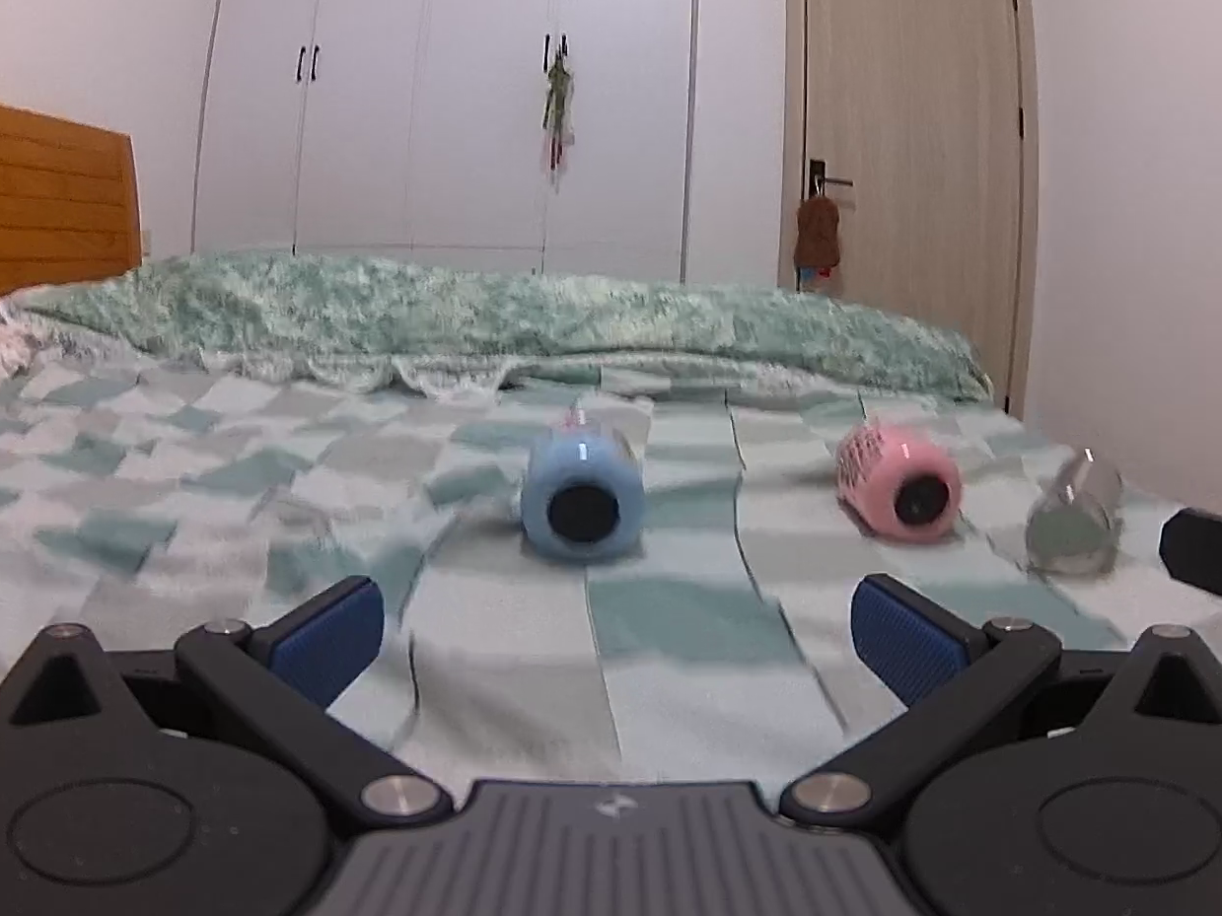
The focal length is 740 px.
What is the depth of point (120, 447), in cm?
61.0
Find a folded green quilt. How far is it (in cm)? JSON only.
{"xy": [525, 324], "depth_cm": 111.6}
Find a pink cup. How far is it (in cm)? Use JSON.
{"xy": [899, 482], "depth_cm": 50.7}
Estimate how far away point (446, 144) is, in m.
2.194
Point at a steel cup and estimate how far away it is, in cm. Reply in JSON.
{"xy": [1072, 519], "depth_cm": 42.4}
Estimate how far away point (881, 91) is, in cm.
214.6
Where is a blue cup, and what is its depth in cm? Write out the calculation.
Pixel: (581, 497)
Edges: (523, 487), (643, 487)
Size in the image = 643 − 523 = 120 px
True size ≈ 7.6 cm
Depth = focal length × true size ÷ size in the image = 740 × 7.6 ÷ 120 = 46.9 cm
